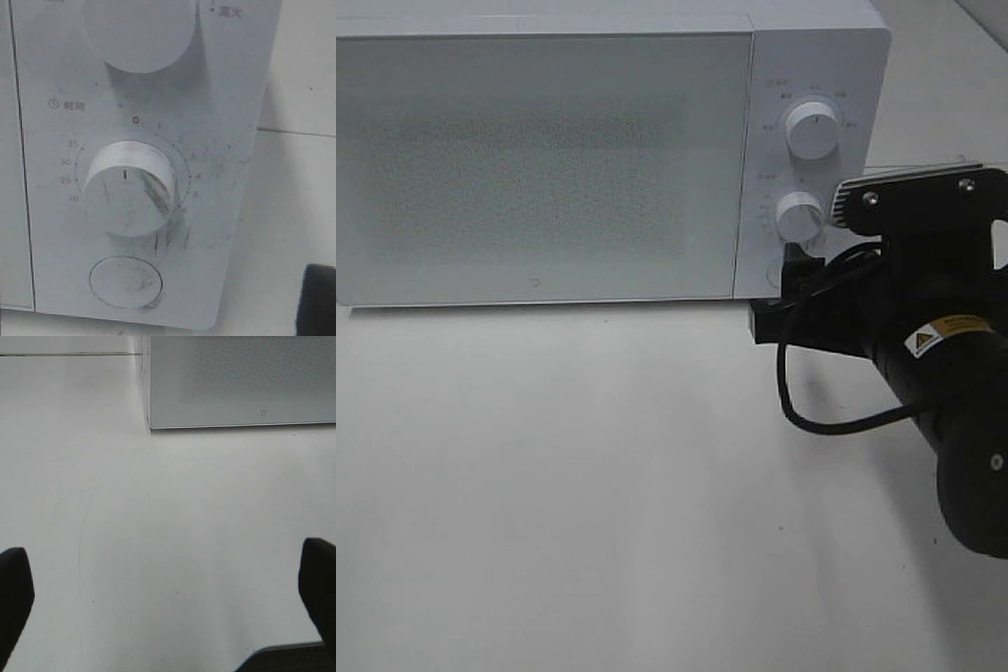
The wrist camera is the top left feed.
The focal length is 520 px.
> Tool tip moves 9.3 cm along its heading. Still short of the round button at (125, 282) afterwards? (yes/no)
yes
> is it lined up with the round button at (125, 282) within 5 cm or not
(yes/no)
no
